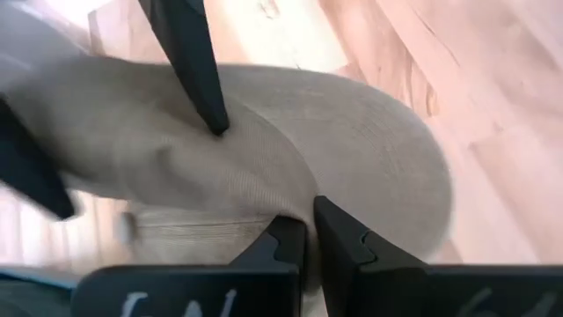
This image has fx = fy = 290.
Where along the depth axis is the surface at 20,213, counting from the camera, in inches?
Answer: 12.3 inches
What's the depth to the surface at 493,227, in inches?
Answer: 8.2 inches
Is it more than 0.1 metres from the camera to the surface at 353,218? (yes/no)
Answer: no
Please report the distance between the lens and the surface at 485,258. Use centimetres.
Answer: 20.5 centimetres
